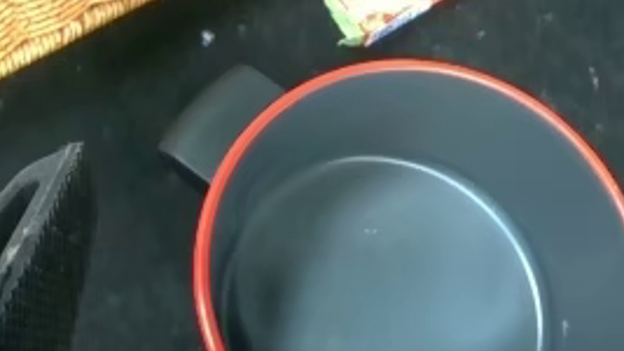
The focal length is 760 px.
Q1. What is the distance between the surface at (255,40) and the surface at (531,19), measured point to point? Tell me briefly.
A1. Somewhere around 5.2 in.

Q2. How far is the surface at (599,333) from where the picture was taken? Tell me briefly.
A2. About 10.1 in.

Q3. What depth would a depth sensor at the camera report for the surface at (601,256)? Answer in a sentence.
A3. It's about 10.2 in away.

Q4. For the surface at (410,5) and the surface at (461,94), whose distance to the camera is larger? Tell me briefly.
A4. The surface at (410,5), I'd say.

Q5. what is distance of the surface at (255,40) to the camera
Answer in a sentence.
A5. I'd say 13.1 in.

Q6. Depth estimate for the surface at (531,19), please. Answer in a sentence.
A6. The depth is 14.0 in.

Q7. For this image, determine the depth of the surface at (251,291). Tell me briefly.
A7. 11.3 in, roughly.

